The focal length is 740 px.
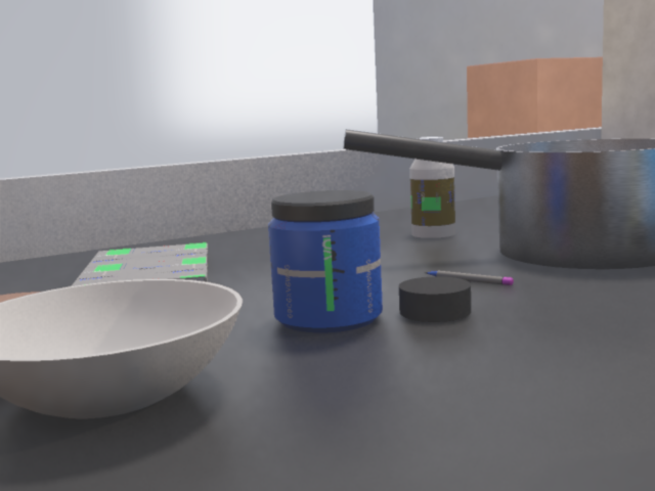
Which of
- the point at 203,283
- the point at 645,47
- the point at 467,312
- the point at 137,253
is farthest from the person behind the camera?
the point at 645,47

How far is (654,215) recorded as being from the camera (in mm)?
719

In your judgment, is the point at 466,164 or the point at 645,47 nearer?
the point at 466,164

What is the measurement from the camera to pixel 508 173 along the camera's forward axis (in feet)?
2.556

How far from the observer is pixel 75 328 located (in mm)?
524

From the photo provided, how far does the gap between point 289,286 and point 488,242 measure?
15.39 inches

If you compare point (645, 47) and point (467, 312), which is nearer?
point (467, 312)

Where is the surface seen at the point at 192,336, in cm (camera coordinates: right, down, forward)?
(-7.4, 5.0, 40.7)

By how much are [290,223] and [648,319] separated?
28.0 centimetres

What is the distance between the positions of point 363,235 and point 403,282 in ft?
0.254

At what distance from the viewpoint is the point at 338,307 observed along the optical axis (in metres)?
0.562

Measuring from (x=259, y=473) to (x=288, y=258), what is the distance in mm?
230

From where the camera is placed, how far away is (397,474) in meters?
0.349

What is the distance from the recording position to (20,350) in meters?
0.491

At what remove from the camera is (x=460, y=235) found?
94.5 cm

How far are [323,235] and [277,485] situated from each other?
0.784ft

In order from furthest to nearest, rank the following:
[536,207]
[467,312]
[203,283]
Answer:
1. [536,207]
2. [467,312]
3. [203,283]

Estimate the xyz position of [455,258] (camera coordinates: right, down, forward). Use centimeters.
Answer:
(14.0, 1.4, 81.3)

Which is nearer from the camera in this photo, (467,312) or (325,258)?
(325,258)

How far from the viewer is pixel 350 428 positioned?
40.1 cm

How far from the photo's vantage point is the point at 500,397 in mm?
431

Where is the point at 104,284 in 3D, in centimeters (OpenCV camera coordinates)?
(-16.2, 2.9, 54.2)

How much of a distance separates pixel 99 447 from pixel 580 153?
20.46 inches
